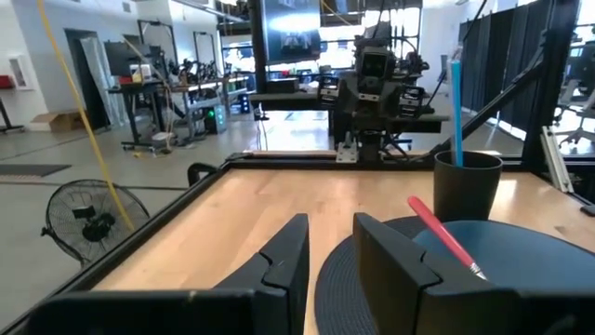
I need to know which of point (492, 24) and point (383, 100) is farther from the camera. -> Point (492, 24).
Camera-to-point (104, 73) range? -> 5.15 m.
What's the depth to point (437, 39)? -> 4.34 m.
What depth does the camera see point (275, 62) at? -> 1.24 m.
